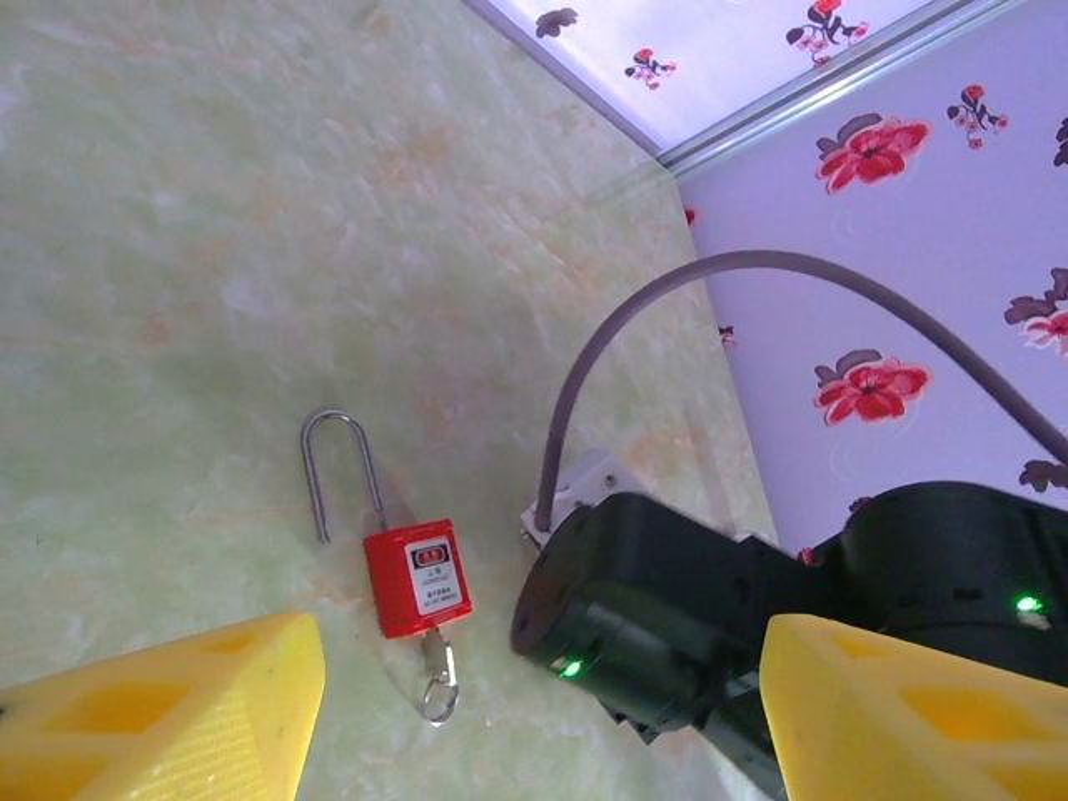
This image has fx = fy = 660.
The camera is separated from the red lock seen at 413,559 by 286 millimetres.
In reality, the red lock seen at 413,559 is 41 millimetres wide.
